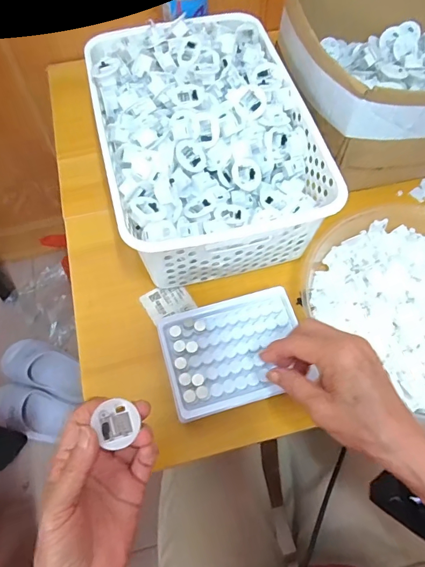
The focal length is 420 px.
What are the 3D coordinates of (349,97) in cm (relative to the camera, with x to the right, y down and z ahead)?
(13.4, -18.2, 41.1)

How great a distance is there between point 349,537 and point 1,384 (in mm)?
771

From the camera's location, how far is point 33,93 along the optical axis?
68.0 cm

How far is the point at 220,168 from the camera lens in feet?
1.40

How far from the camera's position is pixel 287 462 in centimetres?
50.9

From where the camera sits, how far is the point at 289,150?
17.60 inches

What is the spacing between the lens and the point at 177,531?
0.43 m

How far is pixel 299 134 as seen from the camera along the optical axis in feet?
1.44

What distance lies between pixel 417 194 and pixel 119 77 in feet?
1.24

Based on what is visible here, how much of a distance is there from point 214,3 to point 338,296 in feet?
1.58

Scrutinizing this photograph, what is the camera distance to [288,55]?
0.49 meters

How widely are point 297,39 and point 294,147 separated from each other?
12.4 cm

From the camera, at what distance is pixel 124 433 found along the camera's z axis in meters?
0.29

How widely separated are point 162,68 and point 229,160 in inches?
5.15

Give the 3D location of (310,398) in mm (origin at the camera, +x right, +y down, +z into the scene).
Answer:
(73, 85, 310)

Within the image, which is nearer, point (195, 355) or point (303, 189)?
point (195, 355)

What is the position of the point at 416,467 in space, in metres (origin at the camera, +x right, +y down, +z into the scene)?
(0.133, 0.120, 0.273)

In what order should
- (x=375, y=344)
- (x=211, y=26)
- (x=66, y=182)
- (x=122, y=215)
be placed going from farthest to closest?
(x=66, y=182), (x=211, y=26), (x=375, y=344), (x=122, y=215)

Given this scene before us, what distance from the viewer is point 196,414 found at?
1.217 ft

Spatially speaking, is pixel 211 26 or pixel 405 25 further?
pixel 405 25

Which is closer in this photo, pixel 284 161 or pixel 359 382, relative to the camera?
pixel 359 382

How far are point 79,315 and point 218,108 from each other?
25.7 cm

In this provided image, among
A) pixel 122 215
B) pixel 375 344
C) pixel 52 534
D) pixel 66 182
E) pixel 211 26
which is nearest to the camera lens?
pixel 52 534
